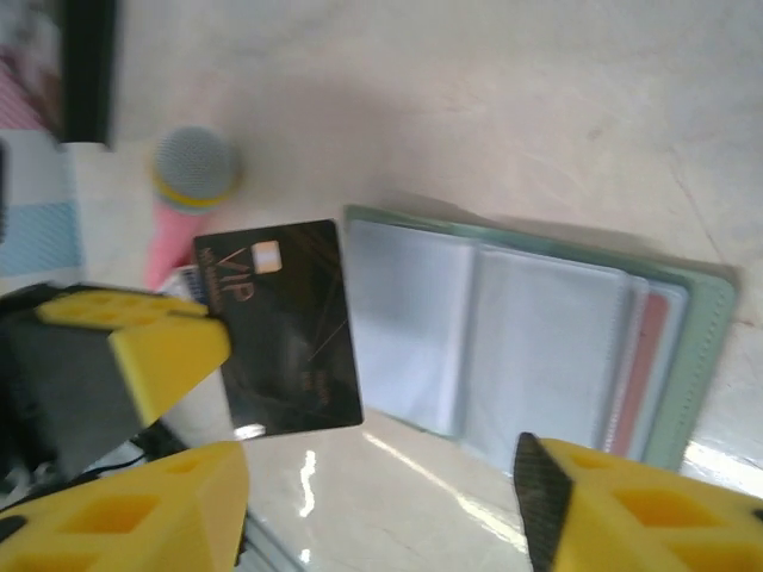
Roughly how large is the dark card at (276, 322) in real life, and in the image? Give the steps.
True size ≈ 8.1 cm
Edge pixels: (264, 229), (292, 431)
Size in pixels = sqrt((292 - 264)^2 + (431 - 229)^2) = 204 px
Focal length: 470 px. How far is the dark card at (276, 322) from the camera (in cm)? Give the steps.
Distance from the camera = focal length * true size / size in pixels = 470 * 8.1 / 204 = 18.7 cm
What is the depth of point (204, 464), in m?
0.078
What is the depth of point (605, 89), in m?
0.154
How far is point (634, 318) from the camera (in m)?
0.153
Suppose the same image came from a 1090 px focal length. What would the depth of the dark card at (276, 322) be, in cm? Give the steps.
Distance from the camera = focal length * true size / size in pixels = 1090 * 8.1 / 204 = 43.3 cm
